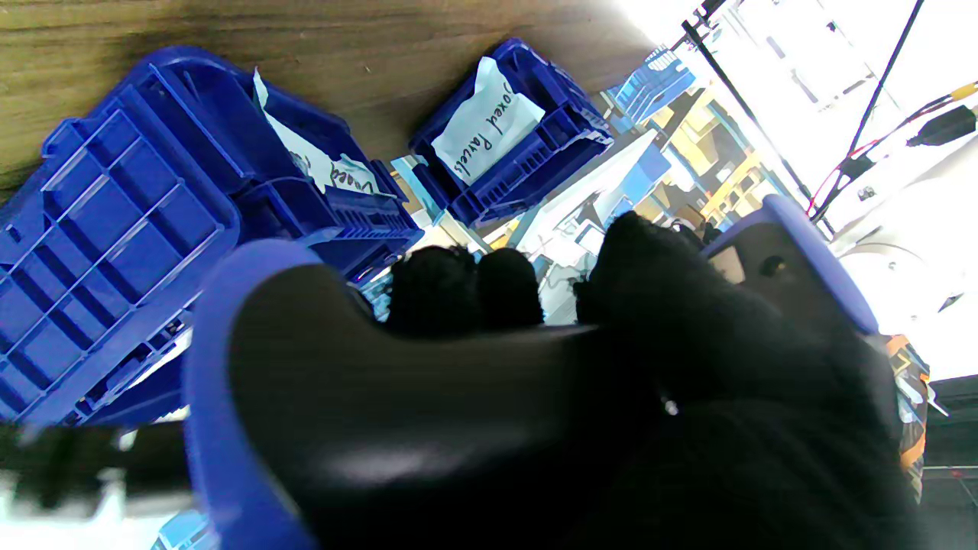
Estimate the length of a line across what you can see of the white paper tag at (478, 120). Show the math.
Physical size ≈ 12.1 cm
Edge pixels: (440, 158), (511, 89)
Apparent size = √((511 − 440)² + (158 − 89)²) = 99 px
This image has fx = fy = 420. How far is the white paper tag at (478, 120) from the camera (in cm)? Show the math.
Depth = focal length × physical size / apparent size = 420 × 12.1 / 99 = 51.3 cm
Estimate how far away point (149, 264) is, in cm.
21.1
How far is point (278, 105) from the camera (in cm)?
30.5
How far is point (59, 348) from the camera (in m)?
0.227
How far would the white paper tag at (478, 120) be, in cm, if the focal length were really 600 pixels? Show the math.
Depth = focal length × physical size / apparent size = 600 × 12.1 / 99 = 73.3 cm
